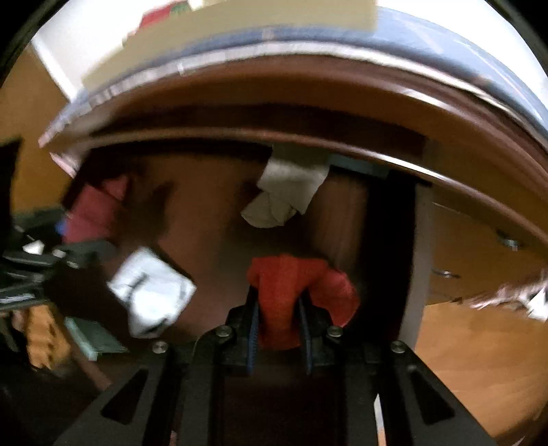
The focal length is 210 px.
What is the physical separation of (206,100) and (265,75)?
44mm

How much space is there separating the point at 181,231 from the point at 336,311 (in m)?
0.192

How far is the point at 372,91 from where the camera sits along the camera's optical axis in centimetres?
6.8

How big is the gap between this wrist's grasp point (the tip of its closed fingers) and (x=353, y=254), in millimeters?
93

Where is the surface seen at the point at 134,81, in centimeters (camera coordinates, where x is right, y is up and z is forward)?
(-10.7, 11.6, 9.7)

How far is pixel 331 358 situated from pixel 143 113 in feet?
0.648

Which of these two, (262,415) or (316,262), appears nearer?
(316,262)

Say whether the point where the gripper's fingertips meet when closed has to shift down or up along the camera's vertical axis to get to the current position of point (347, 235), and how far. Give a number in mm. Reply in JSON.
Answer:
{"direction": "up", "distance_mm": 37}

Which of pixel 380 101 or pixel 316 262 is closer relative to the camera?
pixel 380 101

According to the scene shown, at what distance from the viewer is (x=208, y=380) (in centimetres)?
4.9

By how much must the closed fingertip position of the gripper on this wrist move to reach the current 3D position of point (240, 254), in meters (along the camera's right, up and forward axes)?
(-0.037, 0.019, 0.078)

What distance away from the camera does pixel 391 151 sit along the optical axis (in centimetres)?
10.1

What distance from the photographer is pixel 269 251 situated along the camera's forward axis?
0.203m

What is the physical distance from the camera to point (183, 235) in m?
0.226

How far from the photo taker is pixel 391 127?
83mm

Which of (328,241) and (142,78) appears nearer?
(142,78)

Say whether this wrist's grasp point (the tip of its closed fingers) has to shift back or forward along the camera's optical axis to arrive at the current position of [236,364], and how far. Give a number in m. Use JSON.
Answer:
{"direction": "back", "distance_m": 0.067}

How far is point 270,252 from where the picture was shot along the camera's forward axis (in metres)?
0.202

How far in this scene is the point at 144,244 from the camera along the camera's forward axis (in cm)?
23.1

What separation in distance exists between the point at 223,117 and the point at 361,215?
15.5 cm

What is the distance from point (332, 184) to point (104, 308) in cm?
34.7

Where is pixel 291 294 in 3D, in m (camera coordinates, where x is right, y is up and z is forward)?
(0.007, -0.028, 0.099)

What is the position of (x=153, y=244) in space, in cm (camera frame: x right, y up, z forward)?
(-15.3, -1.0, 22.9)

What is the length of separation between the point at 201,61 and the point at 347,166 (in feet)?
0.562

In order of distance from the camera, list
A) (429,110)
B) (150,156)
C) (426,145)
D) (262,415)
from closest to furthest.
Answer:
(429,110) → (426,145) → (262,415) → (150,156)

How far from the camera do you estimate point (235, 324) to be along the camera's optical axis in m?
0.084

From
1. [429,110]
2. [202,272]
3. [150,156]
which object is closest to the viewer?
[429,110]
